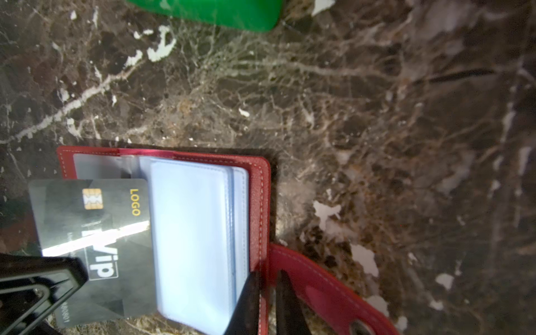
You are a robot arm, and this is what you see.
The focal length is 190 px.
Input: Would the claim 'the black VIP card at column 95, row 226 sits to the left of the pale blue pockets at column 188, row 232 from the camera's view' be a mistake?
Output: No
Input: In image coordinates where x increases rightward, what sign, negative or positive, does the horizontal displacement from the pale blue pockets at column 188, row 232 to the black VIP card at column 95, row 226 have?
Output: Negative
